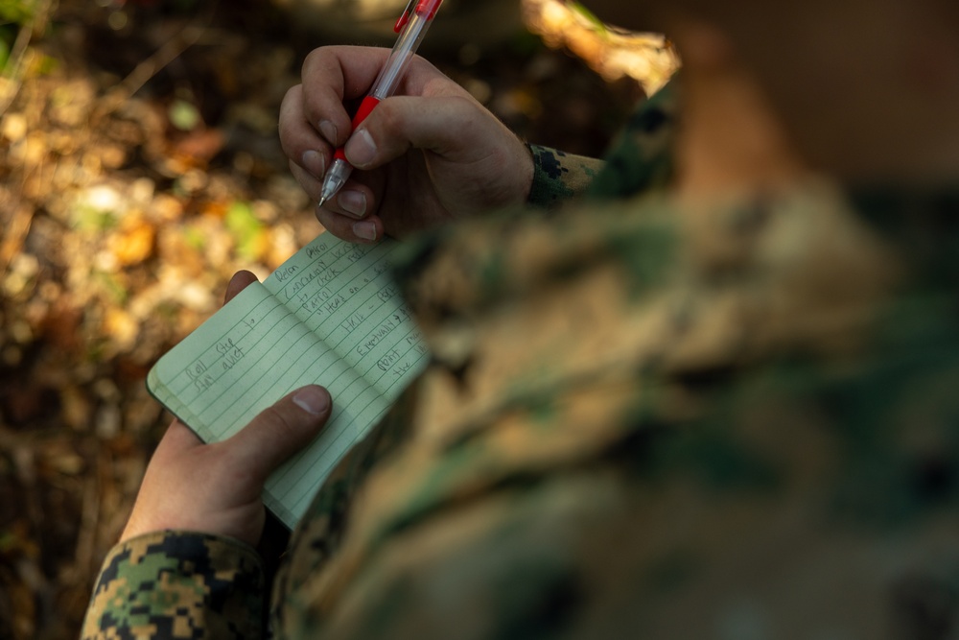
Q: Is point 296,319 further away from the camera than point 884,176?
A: Yes.
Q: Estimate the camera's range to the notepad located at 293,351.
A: Approx. 55.0 cm.
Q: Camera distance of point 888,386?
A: Approx. 33.9 cm.
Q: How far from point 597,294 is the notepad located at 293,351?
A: Approx. 24.0 cm.
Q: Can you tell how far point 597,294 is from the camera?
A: Approx. 35.1 cm.
